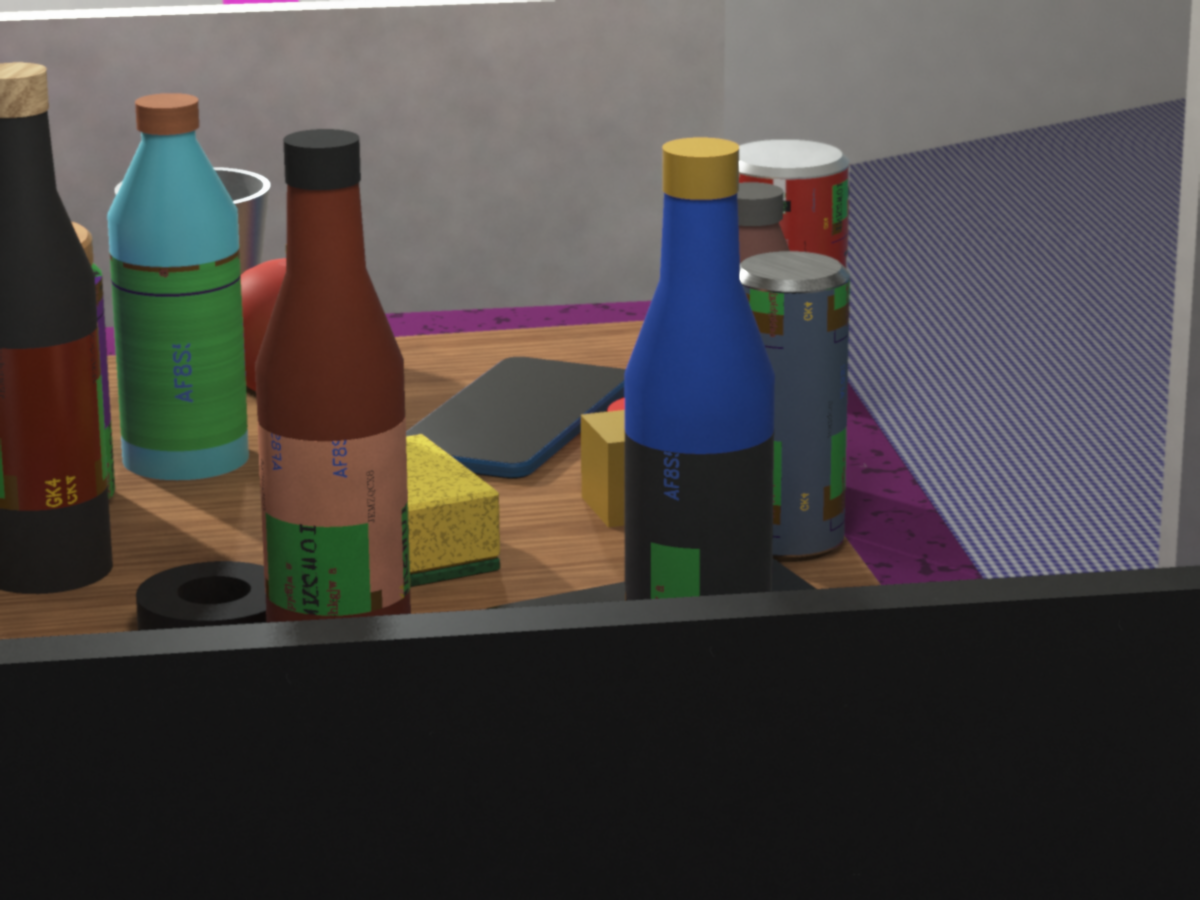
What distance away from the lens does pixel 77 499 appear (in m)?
1.393

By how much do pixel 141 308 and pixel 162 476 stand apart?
0.281 ft

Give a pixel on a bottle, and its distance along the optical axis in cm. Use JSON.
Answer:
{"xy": [330, 407], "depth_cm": 124.3}

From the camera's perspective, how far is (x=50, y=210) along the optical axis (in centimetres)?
136.0

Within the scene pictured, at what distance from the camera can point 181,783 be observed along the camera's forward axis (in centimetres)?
102.3

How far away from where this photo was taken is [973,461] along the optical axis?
4091 millimetres

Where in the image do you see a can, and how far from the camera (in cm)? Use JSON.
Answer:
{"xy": [805, 394], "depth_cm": 140.0}

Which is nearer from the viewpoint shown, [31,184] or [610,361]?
[31,184]

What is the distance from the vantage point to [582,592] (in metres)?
1.377

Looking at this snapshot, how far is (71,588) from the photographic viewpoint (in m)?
1.404

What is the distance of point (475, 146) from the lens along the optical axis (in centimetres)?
203.9

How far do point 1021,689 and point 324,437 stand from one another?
0.327 meters

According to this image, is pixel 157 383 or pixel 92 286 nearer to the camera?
pixel 92 286

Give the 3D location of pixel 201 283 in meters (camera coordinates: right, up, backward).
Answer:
(-0.191, 0.080, -1.505)

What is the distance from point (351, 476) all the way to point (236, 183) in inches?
20.59

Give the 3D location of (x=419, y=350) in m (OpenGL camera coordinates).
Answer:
(-0.099, 0.055, -1.725)

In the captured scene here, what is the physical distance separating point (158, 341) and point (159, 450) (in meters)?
0.056

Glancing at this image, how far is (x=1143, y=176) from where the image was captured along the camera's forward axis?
5.423 metres
